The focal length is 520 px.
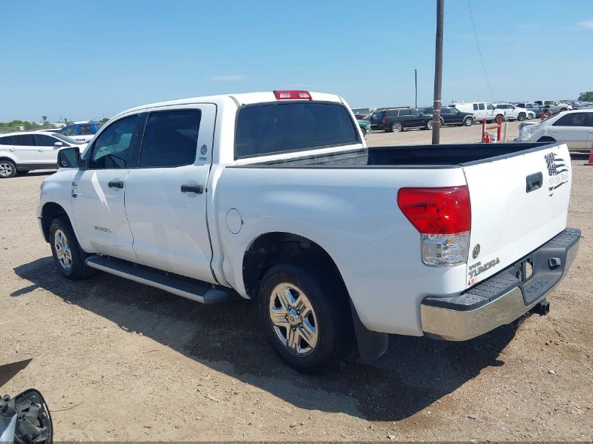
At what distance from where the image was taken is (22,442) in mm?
2577

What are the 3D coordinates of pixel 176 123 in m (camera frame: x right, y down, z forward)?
(-1.07, -0.88, 4.65)

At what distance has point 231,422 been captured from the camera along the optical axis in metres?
3.33

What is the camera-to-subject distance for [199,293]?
4.33m

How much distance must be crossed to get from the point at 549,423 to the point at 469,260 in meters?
1.11

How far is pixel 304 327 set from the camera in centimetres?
368

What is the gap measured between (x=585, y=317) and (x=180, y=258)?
348 centimetres

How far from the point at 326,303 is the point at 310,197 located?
2.32 feet

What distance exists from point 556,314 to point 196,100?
11.9 feet

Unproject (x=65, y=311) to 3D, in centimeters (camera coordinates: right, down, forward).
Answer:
(-239, 92, 541)

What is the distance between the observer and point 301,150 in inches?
187

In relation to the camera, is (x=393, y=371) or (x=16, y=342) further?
(x=16, y=342)

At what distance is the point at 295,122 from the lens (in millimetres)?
4779

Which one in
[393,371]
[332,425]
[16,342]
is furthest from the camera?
[16,342]

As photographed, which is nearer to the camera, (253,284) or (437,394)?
(437,394)

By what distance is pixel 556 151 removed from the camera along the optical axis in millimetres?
3875

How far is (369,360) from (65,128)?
1027 inches

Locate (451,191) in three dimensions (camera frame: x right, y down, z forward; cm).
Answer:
(84, -17, 282)

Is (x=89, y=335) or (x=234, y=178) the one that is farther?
(x=89, y=335)

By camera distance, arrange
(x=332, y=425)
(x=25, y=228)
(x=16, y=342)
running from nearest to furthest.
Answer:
(x=332, y=425) < (x=16, y=342) < (x=25, y=228)

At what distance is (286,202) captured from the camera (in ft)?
11.5

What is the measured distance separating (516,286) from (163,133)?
3.24 meters

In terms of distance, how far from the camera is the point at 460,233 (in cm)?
287
